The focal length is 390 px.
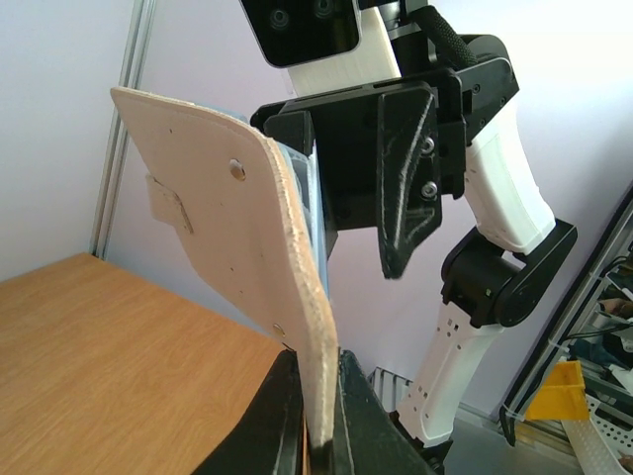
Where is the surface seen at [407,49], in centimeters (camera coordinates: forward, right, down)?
(25.4, 6.2, -12.2)

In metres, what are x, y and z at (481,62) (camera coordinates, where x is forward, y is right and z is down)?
(0.253, 0.111, -0.113)

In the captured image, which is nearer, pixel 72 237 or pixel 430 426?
pixel 430 426

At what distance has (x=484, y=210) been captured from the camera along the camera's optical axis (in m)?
0.37

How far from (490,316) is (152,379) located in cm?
52.5

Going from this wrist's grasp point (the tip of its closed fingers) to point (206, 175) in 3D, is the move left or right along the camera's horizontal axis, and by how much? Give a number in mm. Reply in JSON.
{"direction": "left", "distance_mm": 36}

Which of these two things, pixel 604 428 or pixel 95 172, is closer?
pixel 95 172

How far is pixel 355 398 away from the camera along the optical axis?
0.226 ft

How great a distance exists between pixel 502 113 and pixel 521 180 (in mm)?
82

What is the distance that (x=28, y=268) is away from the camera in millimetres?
770

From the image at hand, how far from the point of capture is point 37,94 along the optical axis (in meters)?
0.65

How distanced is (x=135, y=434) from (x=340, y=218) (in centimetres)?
50.9

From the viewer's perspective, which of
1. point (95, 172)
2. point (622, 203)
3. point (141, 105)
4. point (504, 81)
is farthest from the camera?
point (95, 172)

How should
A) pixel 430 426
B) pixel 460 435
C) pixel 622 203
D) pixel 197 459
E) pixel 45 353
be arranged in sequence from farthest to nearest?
pixel 460 435 → pixel 622 203 → pixel 45 353 → pixel 197 459 → pixel 430 426

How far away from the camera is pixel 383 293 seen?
32.77 inches

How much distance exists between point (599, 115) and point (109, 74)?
0.92 meters

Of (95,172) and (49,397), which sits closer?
(49,397)

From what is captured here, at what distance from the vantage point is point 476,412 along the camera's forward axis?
0.83 meters

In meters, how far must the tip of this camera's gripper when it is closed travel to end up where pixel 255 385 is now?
0.66

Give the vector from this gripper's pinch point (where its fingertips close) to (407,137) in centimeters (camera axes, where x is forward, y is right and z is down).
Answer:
(4.8, 3.4, -7.0)

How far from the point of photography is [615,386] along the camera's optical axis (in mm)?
1120

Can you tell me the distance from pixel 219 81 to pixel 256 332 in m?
0.54

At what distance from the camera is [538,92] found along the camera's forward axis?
67.1 centimetres

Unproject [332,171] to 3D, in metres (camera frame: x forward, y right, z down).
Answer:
(0.189, 0.009, -0.031)

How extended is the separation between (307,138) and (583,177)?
0.72 meters

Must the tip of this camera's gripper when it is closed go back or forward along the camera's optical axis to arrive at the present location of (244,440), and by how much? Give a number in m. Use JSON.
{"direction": "back", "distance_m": 0.039}

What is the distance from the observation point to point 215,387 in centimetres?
66.1
